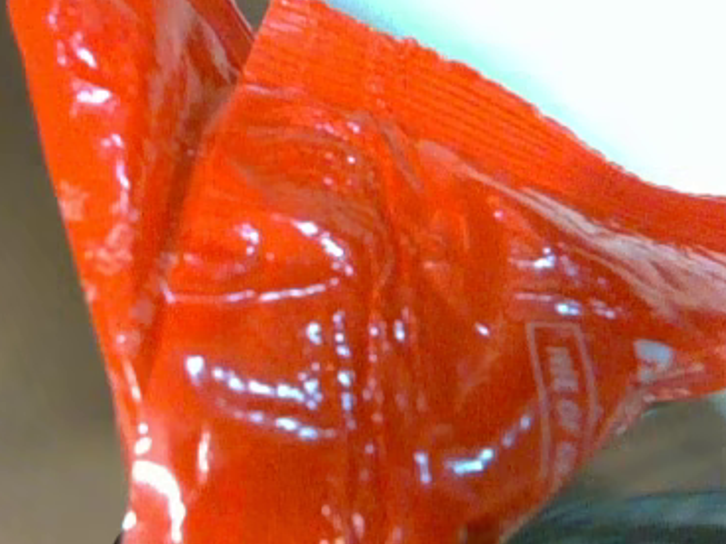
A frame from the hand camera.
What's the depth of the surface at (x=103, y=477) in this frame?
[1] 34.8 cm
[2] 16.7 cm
[1]
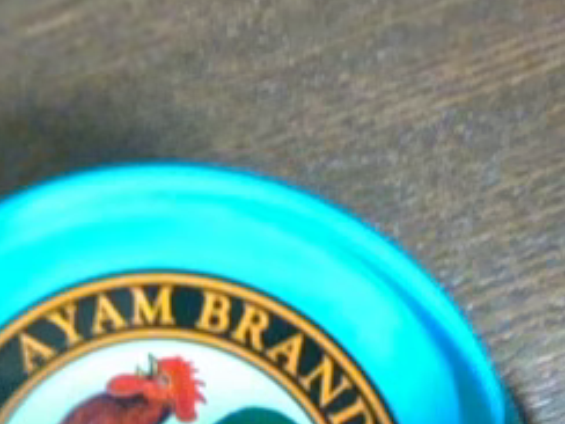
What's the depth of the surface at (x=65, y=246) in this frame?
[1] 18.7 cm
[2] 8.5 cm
[2]
